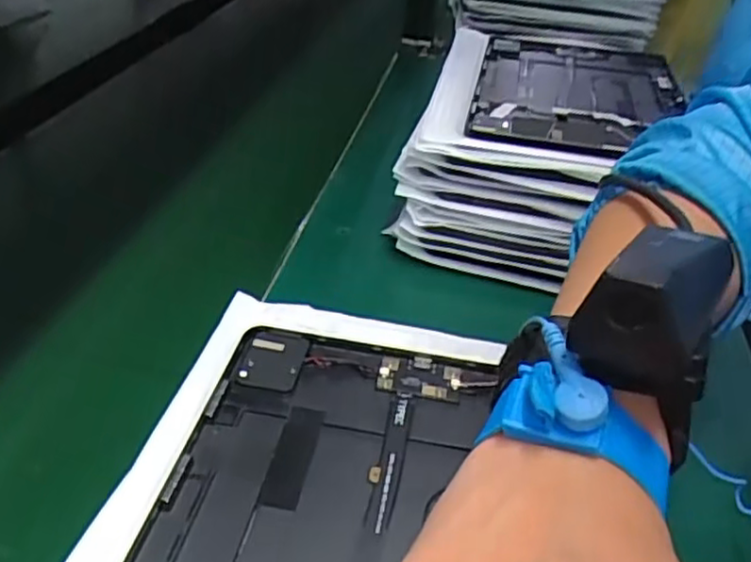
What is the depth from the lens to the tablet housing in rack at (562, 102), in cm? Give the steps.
Edges: (477, 85), (684, 109)
Real span across the line of sight ≈ 17.6 cm
Apparent span = sqrt((684 - 477)^2 + (109 - 85)^2) = 208 px
Focal length ≈ 700 px
Distance from the camera = focal length * real span / apparent span = 700 * 17.6 / 208 = 59.2 cm
